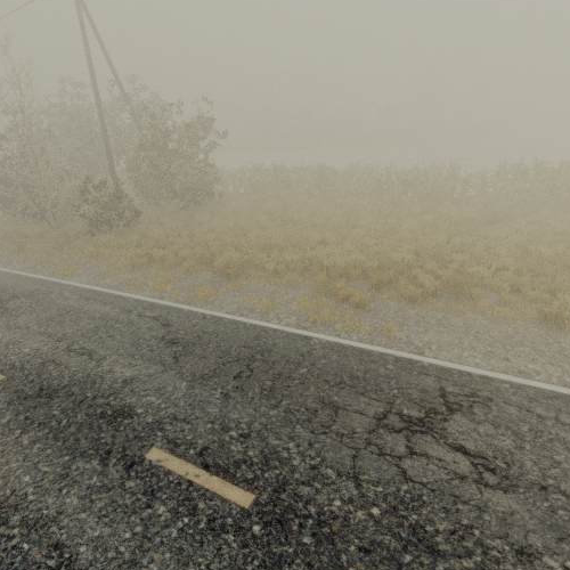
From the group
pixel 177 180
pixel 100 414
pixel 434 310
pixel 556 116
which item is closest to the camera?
pixel 100 414

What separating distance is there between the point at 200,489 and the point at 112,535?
1.00 m

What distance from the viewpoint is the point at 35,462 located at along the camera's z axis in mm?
5510

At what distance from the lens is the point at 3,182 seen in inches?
778

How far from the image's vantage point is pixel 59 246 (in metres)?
16.6

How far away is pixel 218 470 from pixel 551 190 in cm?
1686

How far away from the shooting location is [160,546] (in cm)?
422

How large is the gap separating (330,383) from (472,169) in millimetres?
26615

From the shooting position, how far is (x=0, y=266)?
584 inches

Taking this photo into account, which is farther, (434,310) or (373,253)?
(373,253)

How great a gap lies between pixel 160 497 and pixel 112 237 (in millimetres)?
13214

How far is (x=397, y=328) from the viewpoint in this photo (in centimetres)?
792

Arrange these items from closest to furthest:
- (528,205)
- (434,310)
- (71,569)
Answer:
(71,569) → (434,310) → (528,205)

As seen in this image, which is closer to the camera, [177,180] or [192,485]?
[192,485]

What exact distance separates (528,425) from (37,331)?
10151 mm

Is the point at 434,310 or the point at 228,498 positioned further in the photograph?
the point at 434,310

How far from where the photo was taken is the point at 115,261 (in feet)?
45.3

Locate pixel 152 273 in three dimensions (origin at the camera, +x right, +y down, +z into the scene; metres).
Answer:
(-4.38, -0.44, 12.47)

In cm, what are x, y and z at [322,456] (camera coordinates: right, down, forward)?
(51, 226, 495)

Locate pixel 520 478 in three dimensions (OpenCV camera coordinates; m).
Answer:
(2.83, 2.30, 4.33)

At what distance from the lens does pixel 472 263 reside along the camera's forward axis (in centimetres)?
1016

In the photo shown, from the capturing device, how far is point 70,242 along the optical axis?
1641 centimetres
